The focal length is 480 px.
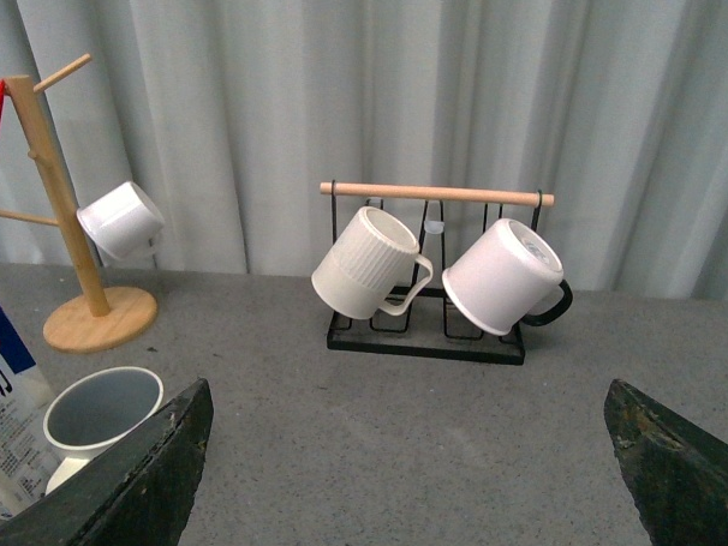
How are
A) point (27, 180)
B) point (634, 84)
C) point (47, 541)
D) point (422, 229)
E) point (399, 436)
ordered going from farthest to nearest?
1. point (27, 180)
2. point (634, 84)
3. point (422, 229)
4. point (399, 436)
5. point (47, 541)

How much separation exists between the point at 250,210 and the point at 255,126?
0.393 feet

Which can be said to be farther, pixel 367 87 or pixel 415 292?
pixel 367 87

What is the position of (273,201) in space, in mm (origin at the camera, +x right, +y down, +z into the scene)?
(-125, -99, 660)

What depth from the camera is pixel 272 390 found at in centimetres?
49.6

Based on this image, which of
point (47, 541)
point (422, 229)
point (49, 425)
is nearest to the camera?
point (47, 541)

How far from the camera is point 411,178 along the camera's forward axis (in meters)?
0.633

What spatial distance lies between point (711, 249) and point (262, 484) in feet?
2.130

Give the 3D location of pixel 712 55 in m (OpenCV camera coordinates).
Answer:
(0.399, -0.249, 0.552)

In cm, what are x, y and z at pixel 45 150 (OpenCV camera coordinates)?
(-32.0, -12.3, 47.6)

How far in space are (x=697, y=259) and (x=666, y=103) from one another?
218 millimetres

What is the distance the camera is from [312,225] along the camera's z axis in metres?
0.661

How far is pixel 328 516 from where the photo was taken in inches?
14.67

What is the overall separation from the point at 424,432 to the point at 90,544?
41.4 centimetres

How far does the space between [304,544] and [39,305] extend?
50.8 cm

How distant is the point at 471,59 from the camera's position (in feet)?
1.889

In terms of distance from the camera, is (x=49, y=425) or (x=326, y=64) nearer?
(x=49, y=425)

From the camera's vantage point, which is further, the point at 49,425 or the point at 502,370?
the point at 502,370

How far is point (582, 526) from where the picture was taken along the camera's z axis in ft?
1.205

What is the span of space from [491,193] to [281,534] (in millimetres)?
381

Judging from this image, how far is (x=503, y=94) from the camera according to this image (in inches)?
23.13

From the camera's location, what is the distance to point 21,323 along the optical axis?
1.962 feet

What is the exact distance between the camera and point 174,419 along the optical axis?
3.21 inches
